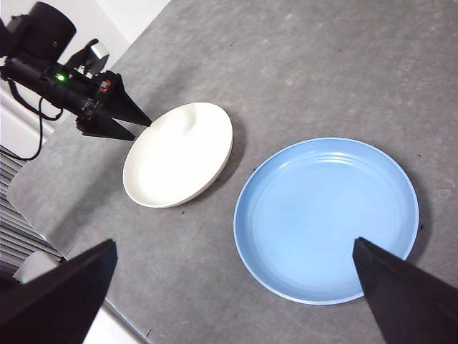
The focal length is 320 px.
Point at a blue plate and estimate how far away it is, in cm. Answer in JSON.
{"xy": [325, 214], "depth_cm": 37.1}
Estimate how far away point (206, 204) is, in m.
0.458
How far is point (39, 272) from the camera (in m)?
0.521
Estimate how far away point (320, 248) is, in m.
0.353
